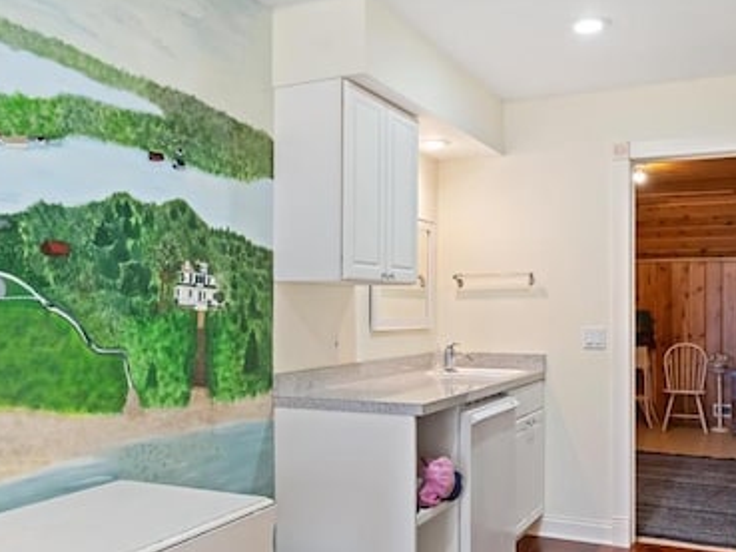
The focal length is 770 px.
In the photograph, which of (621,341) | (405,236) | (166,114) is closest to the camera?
(166,114)

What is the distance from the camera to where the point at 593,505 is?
3.93m

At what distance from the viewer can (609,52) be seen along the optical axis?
135 inches

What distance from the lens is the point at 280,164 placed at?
2.98 meters

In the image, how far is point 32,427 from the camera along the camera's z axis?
205 centimetres

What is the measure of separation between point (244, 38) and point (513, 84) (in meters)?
1.60

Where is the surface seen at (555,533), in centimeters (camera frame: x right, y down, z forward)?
(100, 137, 401)

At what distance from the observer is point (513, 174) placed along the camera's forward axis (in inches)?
166

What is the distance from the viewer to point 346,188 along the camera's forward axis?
2.87 metres

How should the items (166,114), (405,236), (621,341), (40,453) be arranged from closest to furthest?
(40,453) < (166,114) < (405,236) < (621,341)

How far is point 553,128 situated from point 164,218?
7.87ft

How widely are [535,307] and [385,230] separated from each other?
1.34 meters

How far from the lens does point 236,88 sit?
2830 millimetres

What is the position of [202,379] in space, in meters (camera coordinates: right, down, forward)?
(-0.56, 0.35, 2.62)

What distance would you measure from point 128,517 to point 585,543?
276 centimetres

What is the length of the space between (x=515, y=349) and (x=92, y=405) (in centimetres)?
252

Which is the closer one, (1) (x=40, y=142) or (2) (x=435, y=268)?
(1) (x=40, y=142)

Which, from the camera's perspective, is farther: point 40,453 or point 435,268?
point 435,268

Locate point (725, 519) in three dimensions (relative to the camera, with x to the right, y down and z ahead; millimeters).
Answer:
(2017, 1373, 4198)

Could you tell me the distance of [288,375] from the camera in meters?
3.01

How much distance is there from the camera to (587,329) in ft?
13.1

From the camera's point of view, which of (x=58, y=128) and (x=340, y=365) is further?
(x=340, y=365)

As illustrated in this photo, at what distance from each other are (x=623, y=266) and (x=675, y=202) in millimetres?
3521
